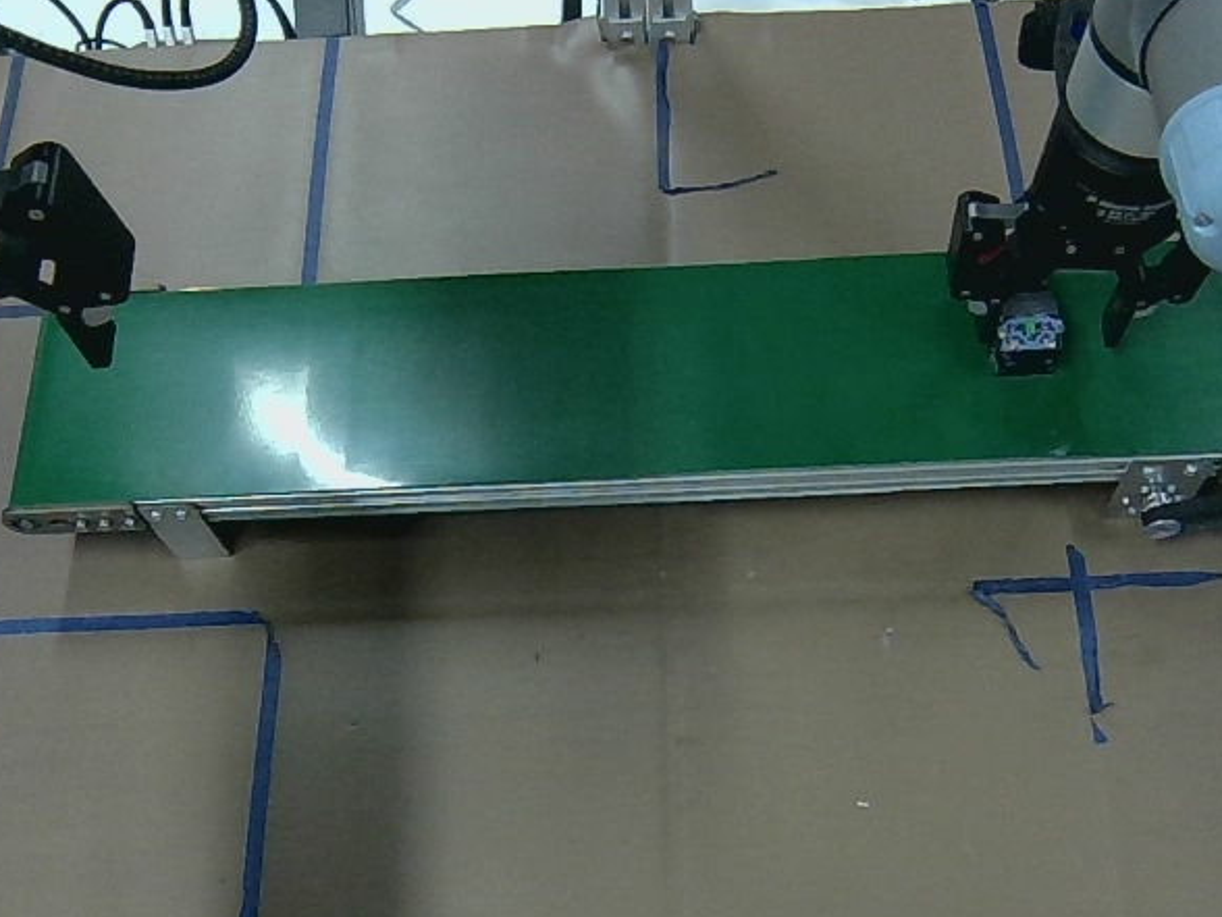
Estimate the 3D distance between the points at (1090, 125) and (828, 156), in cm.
36.8
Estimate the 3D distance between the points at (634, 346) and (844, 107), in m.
0.297
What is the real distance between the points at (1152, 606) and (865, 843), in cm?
22.8
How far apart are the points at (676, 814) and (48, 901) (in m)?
0.361
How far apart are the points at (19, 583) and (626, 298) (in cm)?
42.0
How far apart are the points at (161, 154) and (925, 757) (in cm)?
69.5
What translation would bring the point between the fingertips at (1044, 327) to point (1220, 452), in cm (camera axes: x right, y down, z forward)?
9.6, 7.5, -1.9
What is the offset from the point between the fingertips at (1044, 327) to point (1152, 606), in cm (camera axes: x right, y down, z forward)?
6.8, 16.3, 1.4
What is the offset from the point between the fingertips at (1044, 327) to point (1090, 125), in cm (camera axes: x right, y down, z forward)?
-2.7, -5.9, -17.3
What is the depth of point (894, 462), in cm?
84.0
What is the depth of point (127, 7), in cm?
120.1
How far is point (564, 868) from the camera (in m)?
0.821
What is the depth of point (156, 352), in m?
0.902
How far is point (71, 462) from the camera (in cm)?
86.7
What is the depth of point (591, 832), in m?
0.828
